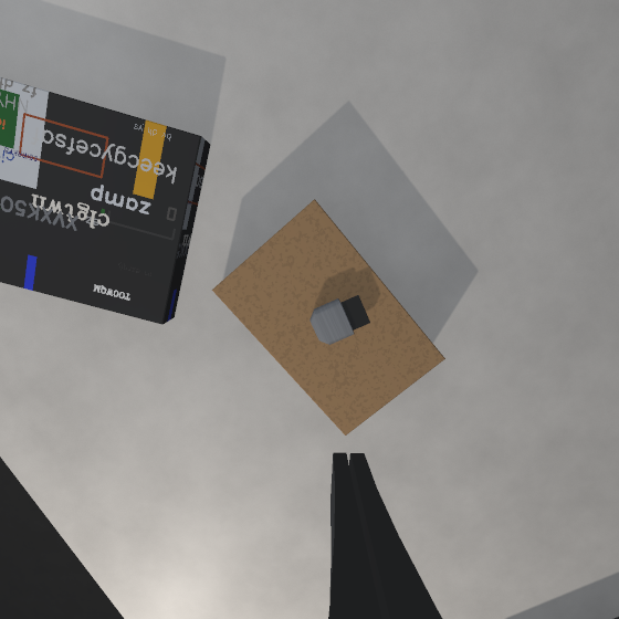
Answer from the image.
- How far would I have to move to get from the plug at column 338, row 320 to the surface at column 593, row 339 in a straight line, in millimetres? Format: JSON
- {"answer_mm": 235}
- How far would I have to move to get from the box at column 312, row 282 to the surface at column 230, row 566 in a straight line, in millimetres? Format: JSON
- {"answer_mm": 303}
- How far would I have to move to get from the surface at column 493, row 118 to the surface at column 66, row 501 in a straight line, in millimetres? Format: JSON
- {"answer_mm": 507}
